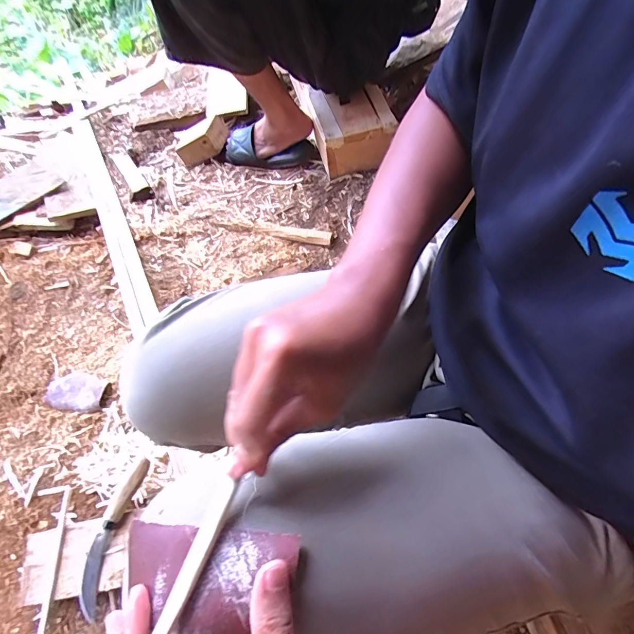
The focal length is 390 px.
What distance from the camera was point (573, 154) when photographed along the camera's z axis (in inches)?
7.80

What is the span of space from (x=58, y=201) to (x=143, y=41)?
86.5 cm

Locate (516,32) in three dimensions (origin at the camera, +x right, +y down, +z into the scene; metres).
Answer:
(0.118, -0.168, 0.231)

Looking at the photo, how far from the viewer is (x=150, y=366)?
352 millimetres

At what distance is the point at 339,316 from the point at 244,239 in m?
0.680

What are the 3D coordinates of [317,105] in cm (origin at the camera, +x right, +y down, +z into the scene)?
(0.2, -47.8, 88.5)

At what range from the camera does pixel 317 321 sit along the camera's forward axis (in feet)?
0.779

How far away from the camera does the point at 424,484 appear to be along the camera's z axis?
271mm

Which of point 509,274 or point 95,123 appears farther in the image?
point 95,123

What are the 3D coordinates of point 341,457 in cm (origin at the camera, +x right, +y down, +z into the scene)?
(1.8, 10.2, 28.4)

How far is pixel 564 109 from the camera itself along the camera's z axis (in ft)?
0.654

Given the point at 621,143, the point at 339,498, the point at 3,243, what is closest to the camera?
the point at 621,143

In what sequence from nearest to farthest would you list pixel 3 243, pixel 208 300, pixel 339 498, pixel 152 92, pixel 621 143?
pixel 621 143 < pixel 339 498 < pixel 208 300 < pixel 3 243 < pixel 152 92

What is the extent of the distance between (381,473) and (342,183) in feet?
2.551

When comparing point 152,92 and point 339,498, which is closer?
point 339,498

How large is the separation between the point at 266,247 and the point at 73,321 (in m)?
0.407

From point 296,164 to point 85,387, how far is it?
0.676 meters

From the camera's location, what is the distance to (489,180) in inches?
10.67

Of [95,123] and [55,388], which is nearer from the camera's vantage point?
[55,388]

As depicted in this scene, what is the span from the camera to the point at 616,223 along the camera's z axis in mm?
184

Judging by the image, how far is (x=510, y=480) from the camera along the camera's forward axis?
30.2 cm

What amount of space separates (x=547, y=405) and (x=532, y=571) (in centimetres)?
12.5

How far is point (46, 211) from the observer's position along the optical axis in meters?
0.852
